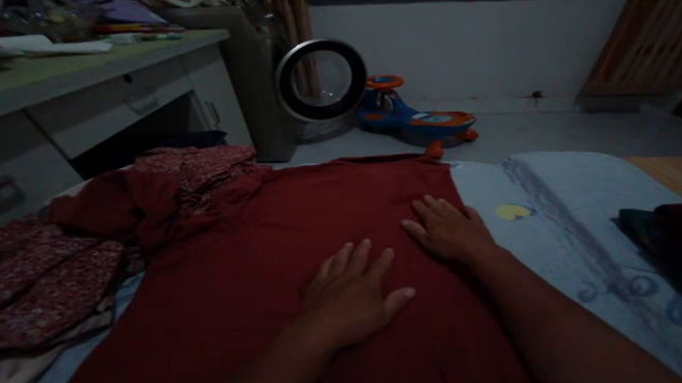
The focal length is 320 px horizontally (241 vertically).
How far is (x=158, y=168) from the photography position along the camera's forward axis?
0.580 m

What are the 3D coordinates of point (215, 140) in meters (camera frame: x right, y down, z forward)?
(-0.333, -0.185, 0.876)

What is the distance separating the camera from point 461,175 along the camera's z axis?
612mm

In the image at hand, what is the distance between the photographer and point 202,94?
0.974 meters

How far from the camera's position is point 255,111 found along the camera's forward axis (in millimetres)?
1416

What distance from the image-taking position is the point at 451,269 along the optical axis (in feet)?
1.323

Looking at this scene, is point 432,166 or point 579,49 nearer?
point 432,166

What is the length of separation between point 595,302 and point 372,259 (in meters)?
0.255

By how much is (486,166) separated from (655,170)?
276 millimetres

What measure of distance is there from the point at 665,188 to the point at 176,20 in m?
1.519

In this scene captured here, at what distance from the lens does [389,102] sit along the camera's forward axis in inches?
70.82

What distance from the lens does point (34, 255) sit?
1.183ft

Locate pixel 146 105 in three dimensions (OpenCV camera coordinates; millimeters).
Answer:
(-440, -261, 744)

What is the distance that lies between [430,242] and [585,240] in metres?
0.214

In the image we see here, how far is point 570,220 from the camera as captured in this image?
45.2 centimetres

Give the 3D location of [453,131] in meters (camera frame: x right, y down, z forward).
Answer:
(0.574, -0.408, 1.599)

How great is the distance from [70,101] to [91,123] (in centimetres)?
5.8

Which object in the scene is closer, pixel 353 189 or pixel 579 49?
pixel 353 189

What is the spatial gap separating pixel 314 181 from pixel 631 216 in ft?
1.524

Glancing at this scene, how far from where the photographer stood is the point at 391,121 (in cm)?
190.3
